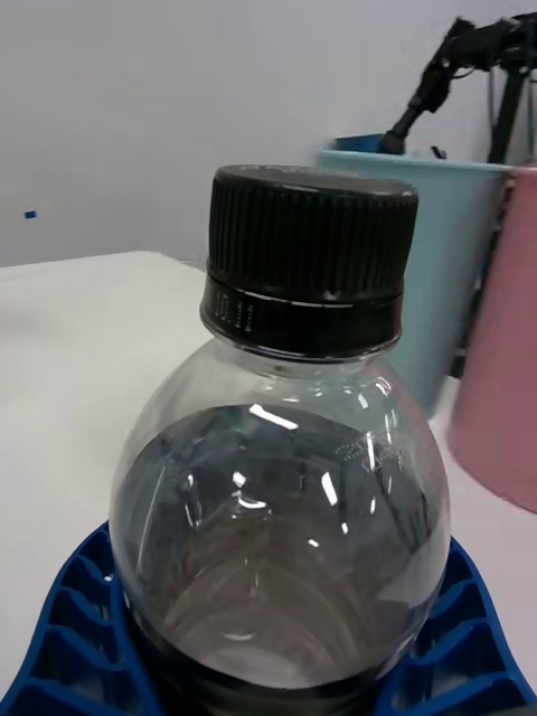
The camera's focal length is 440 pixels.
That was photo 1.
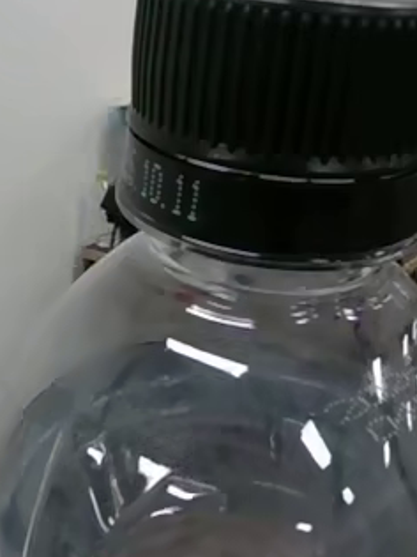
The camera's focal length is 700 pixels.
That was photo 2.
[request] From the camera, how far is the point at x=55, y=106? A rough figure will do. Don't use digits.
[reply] One hundred seventy-five centimetres.
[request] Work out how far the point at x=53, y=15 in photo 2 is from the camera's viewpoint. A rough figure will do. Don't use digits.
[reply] One hundred sixty-nine centimetres.
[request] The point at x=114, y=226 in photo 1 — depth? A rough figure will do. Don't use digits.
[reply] One hundred thirty-seven centimetres.
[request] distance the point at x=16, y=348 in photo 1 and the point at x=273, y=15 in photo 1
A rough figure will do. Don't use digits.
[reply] One hundred fifty-four centimetres.
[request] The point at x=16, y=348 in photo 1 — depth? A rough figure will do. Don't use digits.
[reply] Forty-nine centimetres.
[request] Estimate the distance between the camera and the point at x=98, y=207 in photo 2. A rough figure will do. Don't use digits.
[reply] One hundred ninety-three centimetres.
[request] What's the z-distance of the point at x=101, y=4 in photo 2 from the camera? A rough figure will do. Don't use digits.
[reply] One hundred seventy-nine centimetres.
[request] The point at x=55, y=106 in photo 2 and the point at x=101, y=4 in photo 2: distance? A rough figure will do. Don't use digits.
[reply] Thirty centimetres.
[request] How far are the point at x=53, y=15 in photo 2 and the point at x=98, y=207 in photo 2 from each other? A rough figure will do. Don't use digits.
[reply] Fifty-one centimetres.
